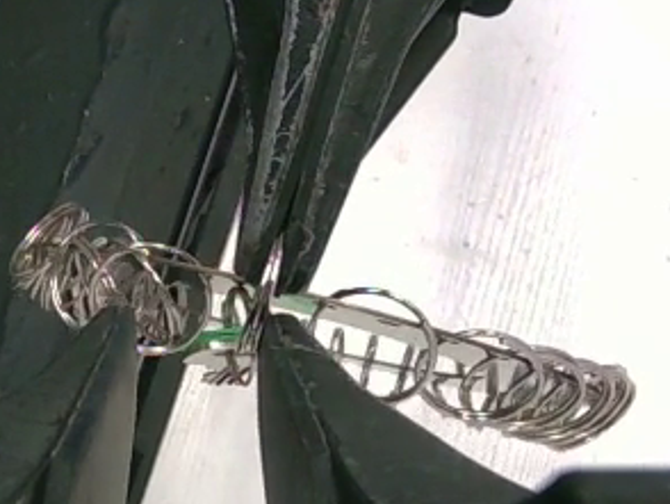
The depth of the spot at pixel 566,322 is 41.8 centimeters.
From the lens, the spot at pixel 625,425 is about 40.8 centimeters away.
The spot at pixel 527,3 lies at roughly 45.7 centimeters from the camera.
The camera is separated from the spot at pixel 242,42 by 17.5 centimeters.
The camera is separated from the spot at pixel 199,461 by 40.3 centimeters.
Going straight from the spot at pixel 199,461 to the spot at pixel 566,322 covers 17.6 centimeters.
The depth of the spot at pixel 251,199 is 14.3 centimeters.
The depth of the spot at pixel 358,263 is 42.5 centimeters.
